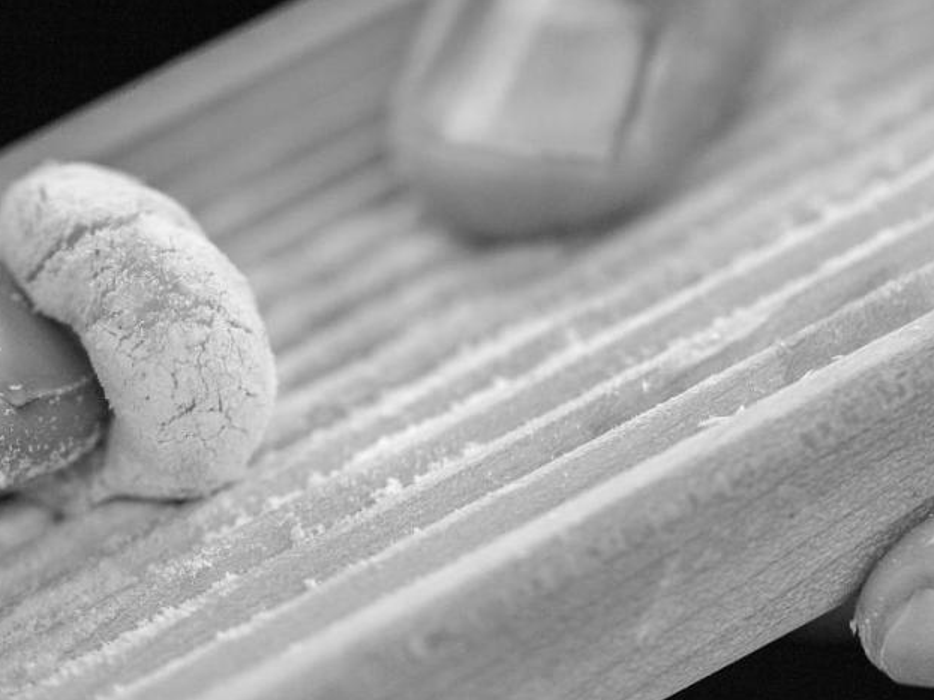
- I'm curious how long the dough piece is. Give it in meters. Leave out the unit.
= 0.025
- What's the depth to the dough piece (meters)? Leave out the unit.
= 0.162
